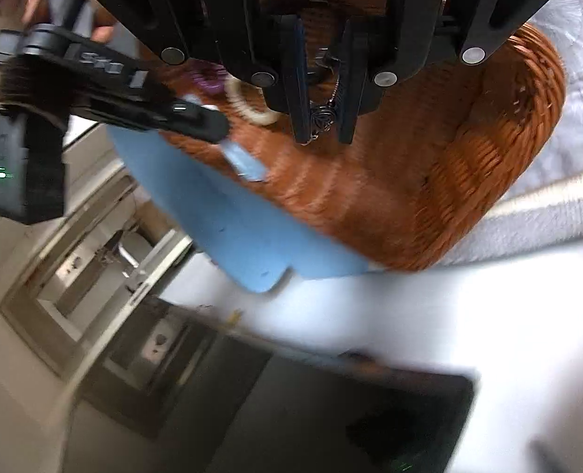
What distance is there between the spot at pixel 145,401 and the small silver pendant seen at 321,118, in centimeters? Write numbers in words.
thirty-four centimetres
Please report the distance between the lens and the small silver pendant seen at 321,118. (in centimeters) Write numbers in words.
twelve centimetres
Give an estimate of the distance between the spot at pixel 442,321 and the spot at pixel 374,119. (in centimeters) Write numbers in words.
eighteen centimetres
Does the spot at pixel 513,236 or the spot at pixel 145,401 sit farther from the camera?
the spot at pixel 145,401
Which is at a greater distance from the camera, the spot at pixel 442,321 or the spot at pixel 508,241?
the spot at pixel 442,321
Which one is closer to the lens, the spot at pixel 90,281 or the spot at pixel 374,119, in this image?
the spot at pixel 374,119
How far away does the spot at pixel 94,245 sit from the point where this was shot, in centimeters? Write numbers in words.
three hundred sixty centimetres
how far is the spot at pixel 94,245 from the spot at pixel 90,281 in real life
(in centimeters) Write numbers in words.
ninety-one centimetres
